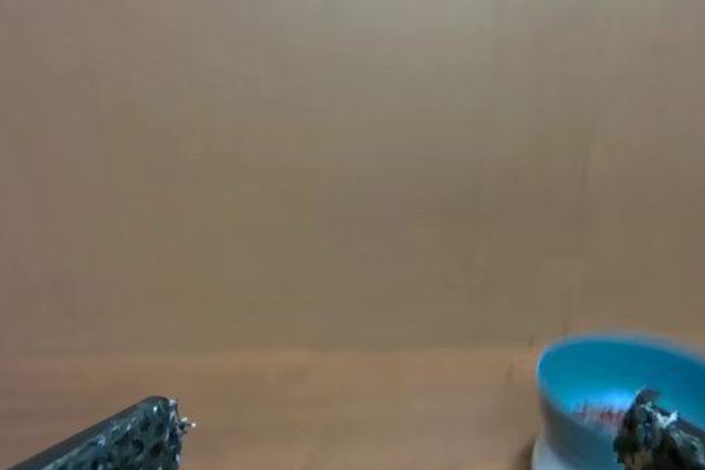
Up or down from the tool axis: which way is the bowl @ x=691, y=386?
Down
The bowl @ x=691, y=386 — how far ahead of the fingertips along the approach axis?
About 9.7 inches
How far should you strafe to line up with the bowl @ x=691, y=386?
9.9 inches right
